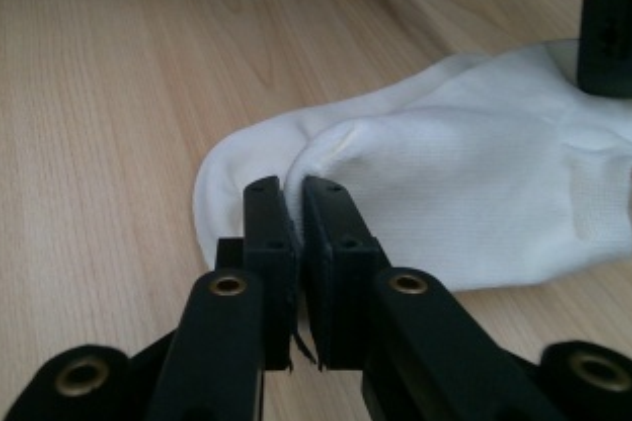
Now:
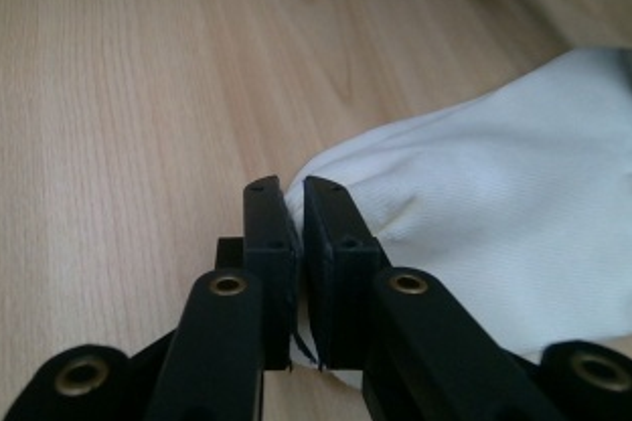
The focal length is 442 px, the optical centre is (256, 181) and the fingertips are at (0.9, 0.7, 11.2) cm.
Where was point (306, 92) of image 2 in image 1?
[235, 81]
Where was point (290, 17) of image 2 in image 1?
[220, 24]
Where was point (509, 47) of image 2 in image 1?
[404, 38]
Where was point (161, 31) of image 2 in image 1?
[111, 41]
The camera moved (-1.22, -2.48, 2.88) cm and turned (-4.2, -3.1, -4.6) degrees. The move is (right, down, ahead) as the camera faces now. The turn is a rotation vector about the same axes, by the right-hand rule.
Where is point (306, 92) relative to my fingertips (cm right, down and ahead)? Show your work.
Match in image 1: (235, 81)
Lens distortion: small
With the camera's turn undone = (235, 81) rotated by (4.2, 3.1, 4.6) degrees = (268, 46)
Shift in y = 46 − 92 = -46 px
Pixels from centre = 46 − 181 = -135 px
Depth = (focal length × move down − pixels from centre × move ahead) ÷ shift = (442 × (-2.48) − (-135) × 2.88) ÷ (-46) = (-1096.16 − (-388.8)) ÷ (-46) = -707.36 ÷ (-46) = 15.4 cm
Right of the camera = (x − centre x) × depth ÷ focal length = (306 − 256) × 15.4 ÷ 442 = 1.7 cm
Down from the camera = (y − centre y) × depth ÷ focal length = (92 − 181) × 15.4 ÷ 442 = -3.1 cm
Offset = (right, down, depth) − fingertips = (1.7, -3.1, 15.4) − (0.9, 0.7, 11.2) = (0.8, -3.8, 4.2) cm
Between the fingers? no
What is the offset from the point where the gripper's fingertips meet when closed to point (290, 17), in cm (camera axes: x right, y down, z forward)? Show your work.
Match in image 1: (220, 24)
Lens distortion: small
With the camera's turn undone = (220, 24) rotated by (4.2, 3.1, 4.6) degrees = (258, -15)
Shift in x = 258 − 290 = -32 px
Pixels from centre = 258 − 256 = 2 px
Depth = (focal length × move right − pixels from centre × move ahead) ÷ shift = (442 × (-1.22) − 2 × 2.88) ÷ (-32) = (-539.24 − 5.76) ÷ (-32) = -545 ÷ (-32) = 17.0 cm
Right of the camera = (x − centre x) × depth ÷ focal length = (290 − 256) × 17.0 ÷ 442 = 1.3 cm
Down from the camera = (y − centre y) × depth ÷ focal length = (17 − 181) × 17.0 ÷ 442 = -6.3 cm
Offset = (right, down, depth) − fingertips = (1.3, -6.3, 17.0) − (0.9, 0.7, 11.2) = (0.4, -7.0, 5.8) cm
Between the fingers? no
